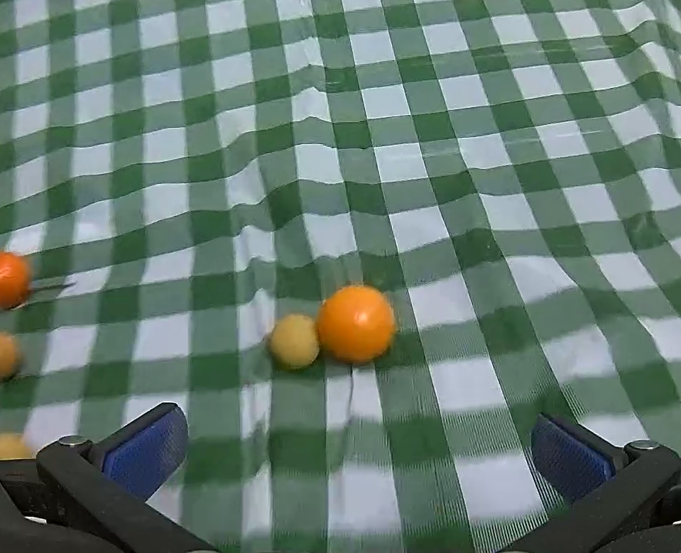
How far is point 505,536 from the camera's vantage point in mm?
179

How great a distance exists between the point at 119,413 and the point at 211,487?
0.069 meters

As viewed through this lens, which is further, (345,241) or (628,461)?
(345,241)

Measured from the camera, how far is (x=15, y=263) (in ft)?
0.994

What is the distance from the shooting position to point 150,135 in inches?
15.27

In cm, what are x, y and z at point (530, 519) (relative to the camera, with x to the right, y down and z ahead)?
(7.4, 9.5, 18.3)

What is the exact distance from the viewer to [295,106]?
1.241 feet

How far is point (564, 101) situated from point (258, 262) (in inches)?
10.01

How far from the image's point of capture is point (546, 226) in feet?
1.021

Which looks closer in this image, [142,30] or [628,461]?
[628,461]

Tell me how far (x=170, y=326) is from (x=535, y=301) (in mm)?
202

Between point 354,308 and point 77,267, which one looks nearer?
point 354,308

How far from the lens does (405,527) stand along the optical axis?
0.612 feet

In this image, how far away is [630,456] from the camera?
84 mm

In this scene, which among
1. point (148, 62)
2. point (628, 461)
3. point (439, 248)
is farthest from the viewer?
point (148, 62)

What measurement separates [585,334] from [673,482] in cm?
18.7

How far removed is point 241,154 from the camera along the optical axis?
1.207 ft

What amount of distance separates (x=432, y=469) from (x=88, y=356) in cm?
19.6

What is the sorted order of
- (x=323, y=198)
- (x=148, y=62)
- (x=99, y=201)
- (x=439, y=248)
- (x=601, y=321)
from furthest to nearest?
(x=148, y=62) > (x=99, y=201) > (x=323, y=198) > (x=439, y=248) > (x=601, y=321)

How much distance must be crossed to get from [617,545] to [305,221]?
0.925ft

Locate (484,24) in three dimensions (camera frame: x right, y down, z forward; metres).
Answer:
(0.118, -0.210, 0.394)

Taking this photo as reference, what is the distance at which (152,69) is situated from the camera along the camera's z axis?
0.402 meters

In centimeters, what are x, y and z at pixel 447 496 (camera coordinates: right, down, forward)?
(4.2, 8.8, 19.6)
